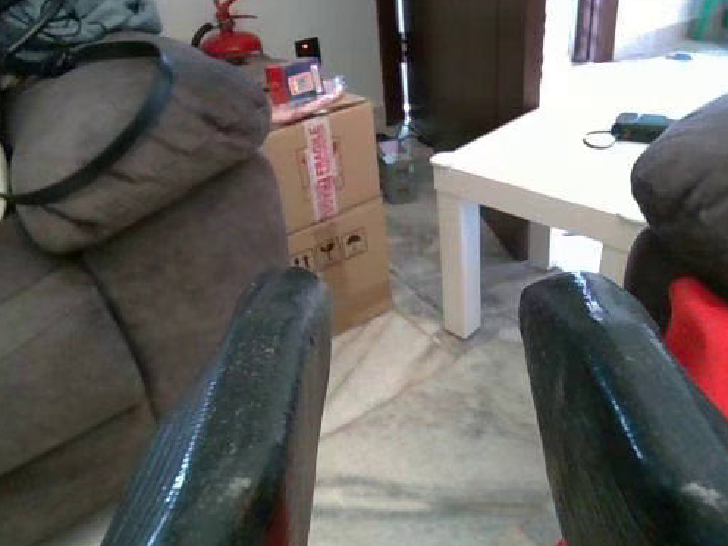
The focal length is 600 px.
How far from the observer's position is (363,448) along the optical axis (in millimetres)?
914

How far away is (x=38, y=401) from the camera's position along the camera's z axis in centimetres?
62.8

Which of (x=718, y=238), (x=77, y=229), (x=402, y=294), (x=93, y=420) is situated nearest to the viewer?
(x=718, y=238)

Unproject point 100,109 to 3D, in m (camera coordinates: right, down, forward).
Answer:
(-0.261, -0.162, 0.590)

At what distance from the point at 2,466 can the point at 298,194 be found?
54.2 cm

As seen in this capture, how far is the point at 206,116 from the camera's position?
23.72 inches

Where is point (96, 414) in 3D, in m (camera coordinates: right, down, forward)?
(-0.305, 0.161, 0.688)

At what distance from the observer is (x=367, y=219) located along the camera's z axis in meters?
1.07

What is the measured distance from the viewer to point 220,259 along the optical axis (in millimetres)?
709

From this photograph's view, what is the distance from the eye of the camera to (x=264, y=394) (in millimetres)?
63

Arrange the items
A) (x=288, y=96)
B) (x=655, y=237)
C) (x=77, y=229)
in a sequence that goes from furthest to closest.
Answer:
(x=288, y=96) → (x=77, y=229) → (x=655, y=237)

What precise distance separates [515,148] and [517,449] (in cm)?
46.1

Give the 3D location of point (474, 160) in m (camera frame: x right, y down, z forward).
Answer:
(0.171, -0.174, 0.907)

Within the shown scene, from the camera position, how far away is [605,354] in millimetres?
70

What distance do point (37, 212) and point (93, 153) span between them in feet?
0.25

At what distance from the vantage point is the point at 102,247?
0.63 meters

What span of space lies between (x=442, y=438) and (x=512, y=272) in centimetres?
46.5

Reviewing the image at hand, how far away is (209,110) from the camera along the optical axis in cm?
60.5

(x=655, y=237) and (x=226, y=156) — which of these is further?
(x=226, y=156)

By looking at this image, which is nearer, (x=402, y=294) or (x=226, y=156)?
(x=226, y=156)

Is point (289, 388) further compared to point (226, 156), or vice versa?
point (226, 156)

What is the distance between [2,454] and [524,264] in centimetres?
98.0

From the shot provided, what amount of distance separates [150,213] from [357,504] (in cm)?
49.0
